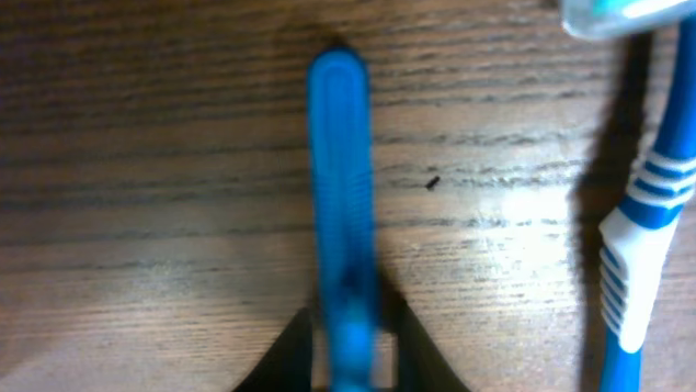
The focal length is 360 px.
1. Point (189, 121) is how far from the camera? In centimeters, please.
7.3 centimeters.
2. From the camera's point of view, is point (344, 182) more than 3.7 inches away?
No.
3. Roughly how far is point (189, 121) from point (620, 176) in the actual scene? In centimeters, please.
9.3 centimeters.
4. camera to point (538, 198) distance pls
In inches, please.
3.2 inches.
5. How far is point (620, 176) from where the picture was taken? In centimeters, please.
7.7 centimeters.
